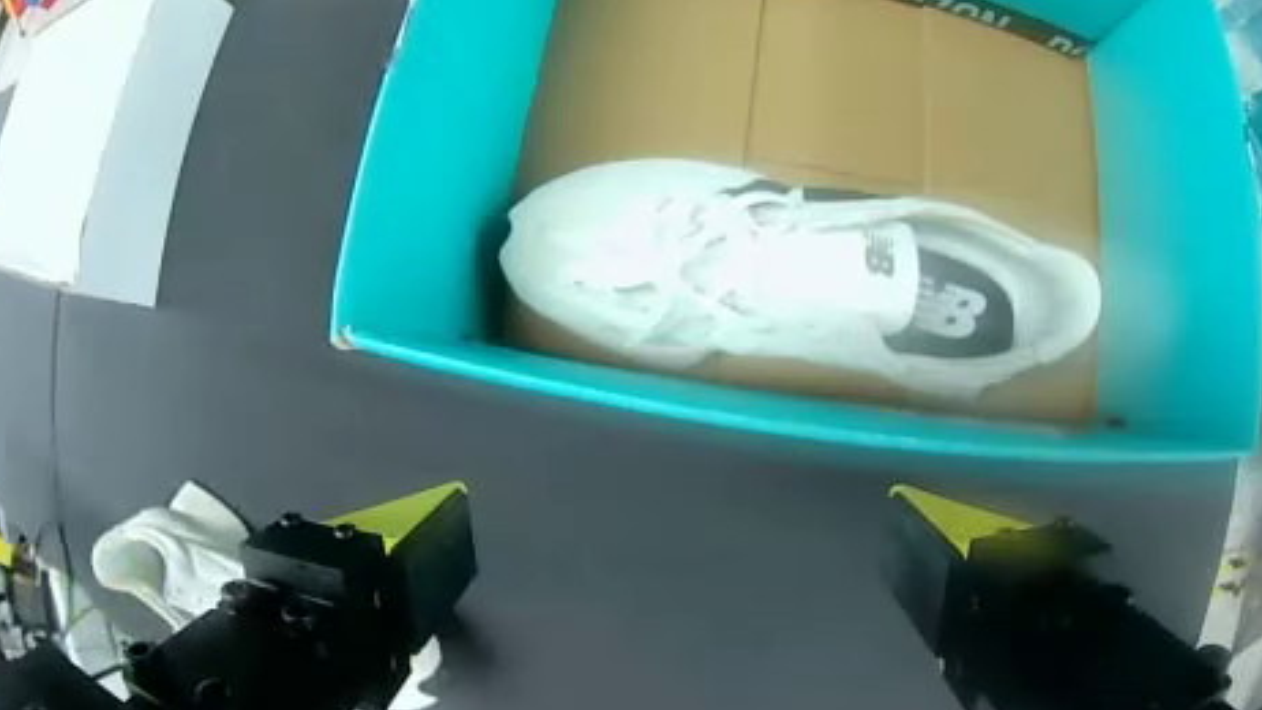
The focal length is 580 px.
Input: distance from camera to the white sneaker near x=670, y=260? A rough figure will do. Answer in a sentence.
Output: The distance from the camera to the white sneaker near x=670, y=260 comes out to 24 cm.
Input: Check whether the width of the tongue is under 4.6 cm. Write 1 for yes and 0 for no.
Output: 1
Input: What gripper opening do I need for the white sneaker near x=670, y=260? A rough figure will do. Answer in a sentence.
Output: The white sneaker near x=670, y=260 measures 7 cm across.
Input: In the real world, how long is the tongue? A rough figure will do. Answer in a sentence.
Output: Physically, the tongue is about 8 cm in length.
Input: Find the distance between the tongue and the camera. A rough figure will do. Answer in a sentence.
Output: Looking through the camera, the tongue is about 23 cm away.
